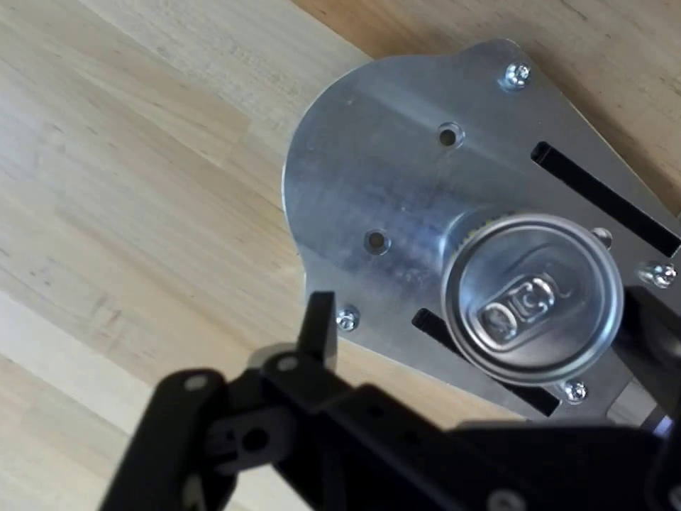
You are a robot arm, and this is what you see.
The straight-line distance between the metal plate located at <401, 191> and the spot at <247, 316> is 0.119 metres.
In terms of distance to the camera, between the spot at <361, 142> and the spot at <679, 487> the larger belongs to the spot at <361, 142>.
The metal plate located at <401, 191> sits 0.293 metres from the camera.
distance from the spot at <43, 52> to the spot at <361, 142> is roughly 0.189 metres
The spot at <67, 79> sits 0.311 metres from the camera.
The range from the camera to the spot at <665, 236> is 0.284 metres.
